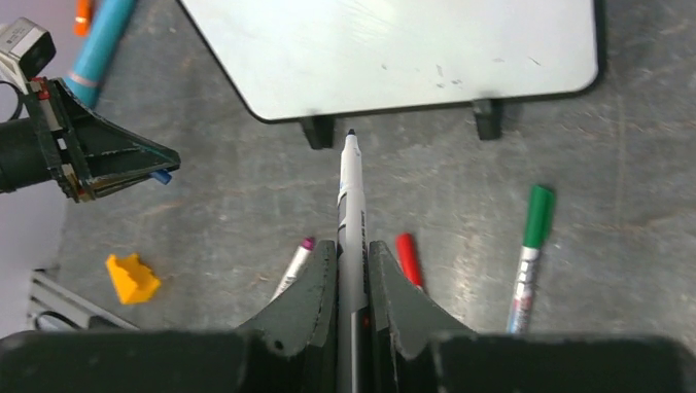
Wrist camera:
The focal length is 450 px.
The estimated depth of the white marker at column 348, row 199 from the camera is 0.15 m.
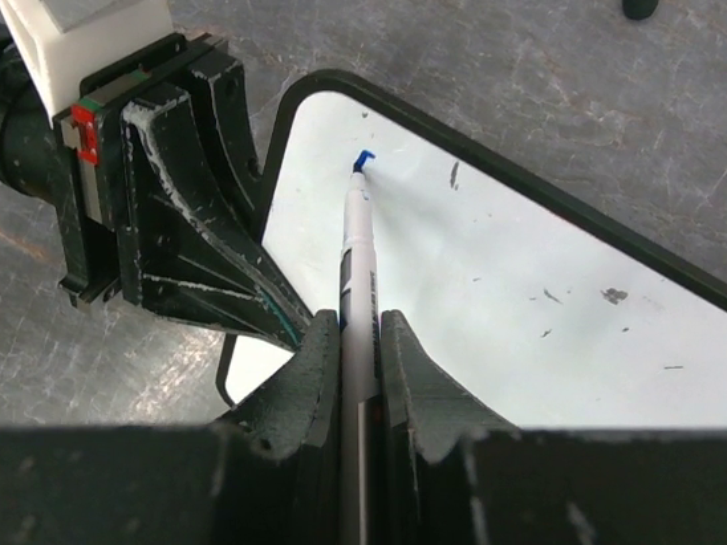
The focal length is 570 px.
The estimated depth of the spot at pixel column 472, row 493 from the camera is 0.04 m.
